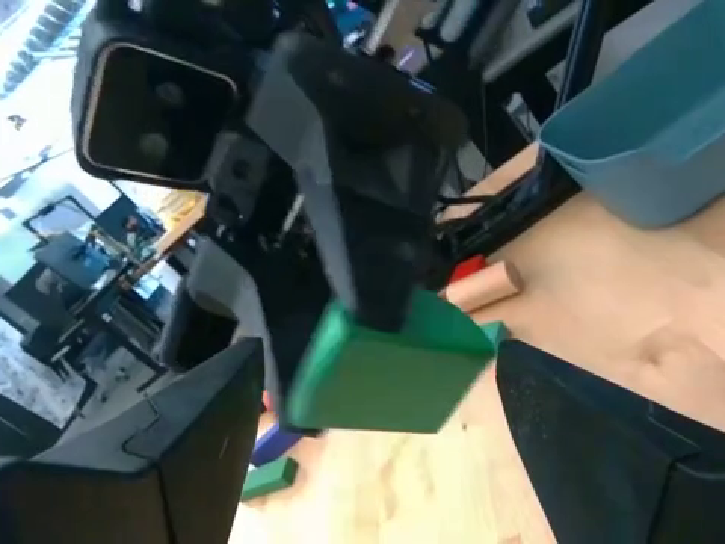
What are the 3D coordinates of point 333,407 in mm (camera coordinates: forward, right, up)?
(106, -6, -29)

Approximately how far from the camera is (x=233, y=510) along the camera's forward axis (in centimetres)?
7.1

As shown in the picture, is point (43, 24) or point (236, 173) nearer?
point (236, 173)

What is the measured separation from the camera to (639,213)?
371mm

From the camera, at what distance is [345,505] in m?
0.378

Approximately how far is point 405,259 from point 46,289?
4.260 m

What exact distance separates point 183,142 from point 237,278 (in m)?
0.052

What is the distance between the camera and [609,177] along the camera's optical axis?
364mm

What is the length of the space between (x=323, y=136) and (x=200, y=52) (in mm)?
63

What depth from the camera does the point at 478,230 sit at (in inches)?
20.53

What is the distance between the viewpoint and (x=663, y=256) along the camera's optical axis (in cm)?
34.9

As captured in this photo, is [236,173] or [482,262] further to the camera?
[482,262]

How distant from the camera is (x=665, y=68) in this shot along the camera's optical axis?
0.435 meters

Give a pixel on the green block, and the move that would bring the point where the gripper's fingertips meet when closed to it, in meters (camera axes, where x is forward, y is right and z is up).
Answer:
(385,367), offset (-0.009, -0.001, 0.000)

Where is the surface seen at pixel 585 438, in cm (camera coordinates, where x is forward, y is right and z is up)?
(7.2, 3.2, -2.4)

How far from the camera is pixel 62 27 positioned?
3880mm

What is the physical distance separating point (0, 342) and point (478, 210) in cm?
570.4

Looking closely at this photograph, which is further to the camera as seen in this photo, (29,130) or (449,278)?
(29,130)
